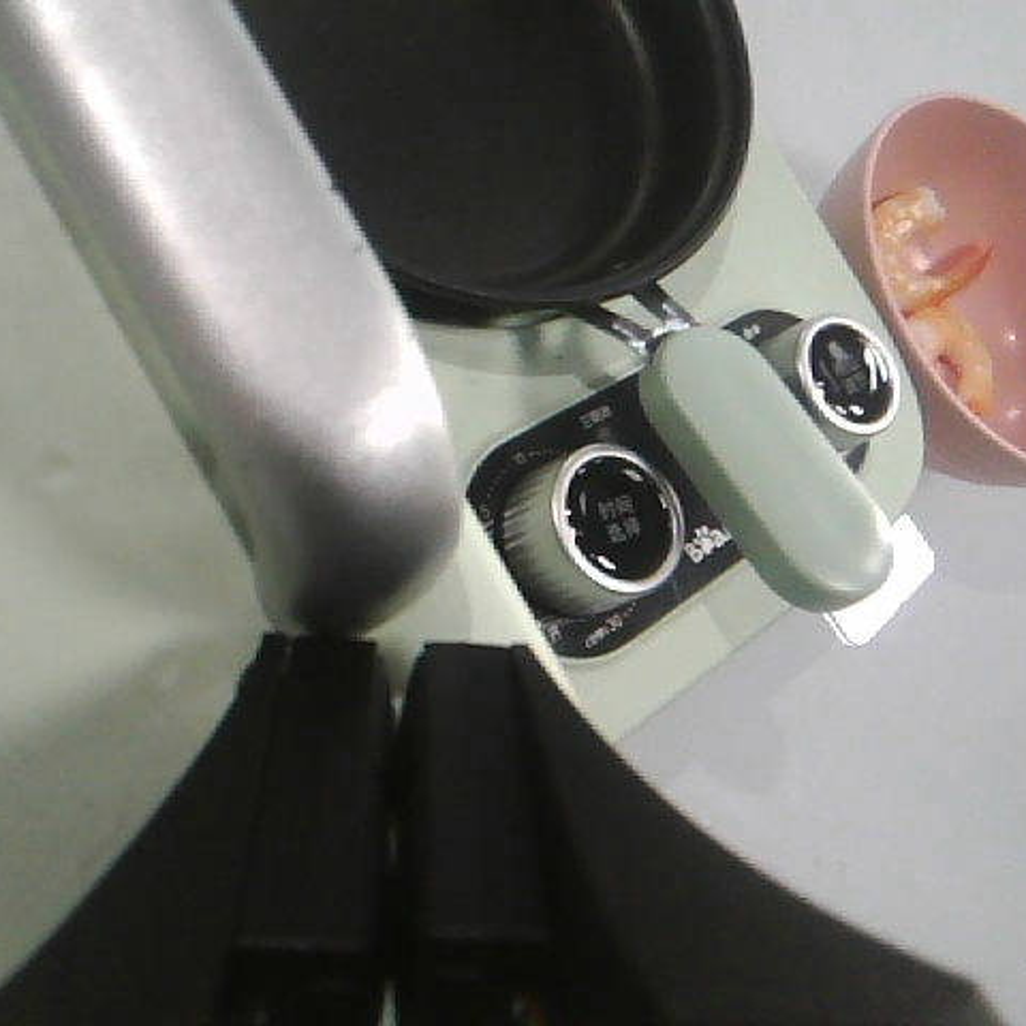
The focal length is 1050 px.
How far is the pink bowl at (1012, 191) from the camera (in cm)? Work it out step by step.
Physical size ≈ 12.2 cm
Edges: (953, 97), (953, 473)
Size in the image = 473 - 97 = 376 px
Distance from the camera = focal length × physical size / size in the image = 1050 × 12.2 / 376 = 34.1 cm
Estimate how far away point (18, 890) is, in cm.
11.2
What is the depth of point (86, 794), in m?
0.117
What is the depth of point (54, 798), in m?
0.116
